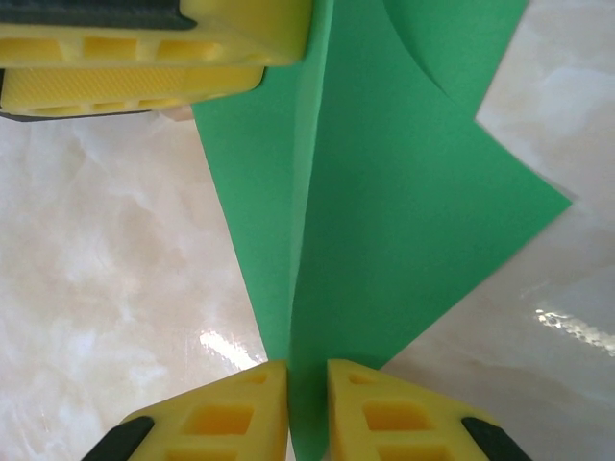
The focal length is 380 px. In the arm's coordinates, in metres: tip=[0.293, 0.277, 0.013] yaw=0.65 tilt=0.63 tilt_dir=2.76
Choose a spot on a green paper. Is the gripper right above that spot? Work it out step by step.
Green paper: pixel (372, 204)
Going straight down, the gripper lands at: (311, 376)
Gap right in the picture: about 0.016 m
Gap up in the picture: about 0.041 m
Picture right, in the arm's axes = (cos(yaw), sin(yaw)) = (cos(0.65), sin(0.65)) = (0.796, 0.605)
Picture up, in the arm's axes = (-sin(yaw), cos(yaw)) = (-0.605, 0.796)
Move = gap right * picture right + gap up * picture up = 0.016 * (0.796, 0.605) + 0.041 * (-0.605, 0.796) = (-0.012, 0.042) m
Goal = tip + move = (0.293, 0.277) + (-0.012, 0.042) = (0.281, 0.319) m
Distance to move = sqrt((-0.012)^2 + 0.042^2) = 0.044 m
Lined up (within 0.02 m)? 0.044 >= 0.02, so no
